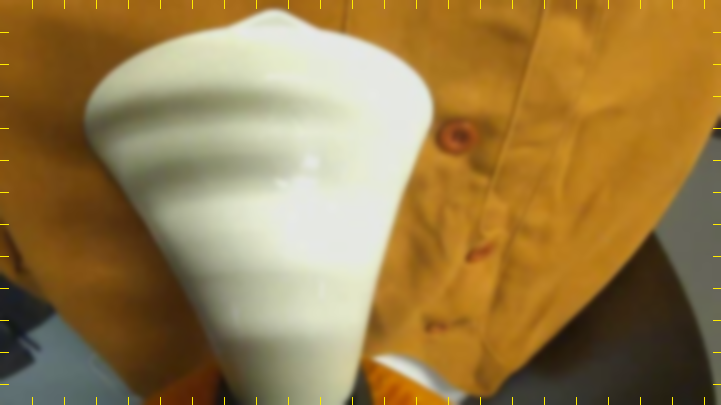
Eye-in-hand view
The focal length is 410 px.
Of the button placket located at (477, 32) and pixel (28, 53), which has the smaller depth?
pixel (28, 53)
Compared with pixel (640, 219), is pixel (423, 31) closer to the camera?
Yes.
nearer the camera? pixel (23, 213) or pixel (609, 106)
pixel (23, 213)
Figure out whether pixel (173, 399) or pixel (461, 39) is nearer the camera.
pixel (173, 399)
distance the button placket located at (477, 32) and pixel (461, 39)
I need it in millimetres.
6
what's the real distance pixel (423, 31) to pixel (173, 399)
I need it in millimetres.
145
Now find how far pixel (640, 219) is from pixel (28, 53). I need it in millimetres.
286
